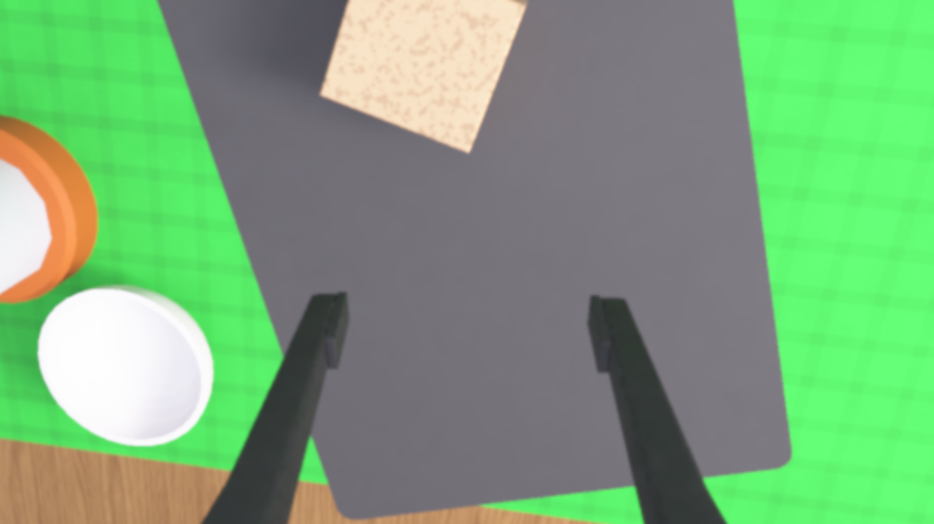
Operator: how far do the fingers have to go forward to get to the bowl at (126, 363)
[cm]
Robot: 13.6cm.
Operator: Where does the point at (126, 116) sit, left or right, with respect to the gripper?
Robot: Left.
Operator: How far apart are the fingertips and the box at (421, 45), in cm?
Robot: 12.5cm.
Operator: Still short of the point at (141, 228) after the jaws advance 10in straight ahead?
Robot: No.
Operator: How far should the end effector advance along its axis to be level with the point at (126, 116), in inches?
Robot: 6.3in.
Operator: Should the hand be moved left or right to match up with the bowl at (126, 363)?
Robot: Left.
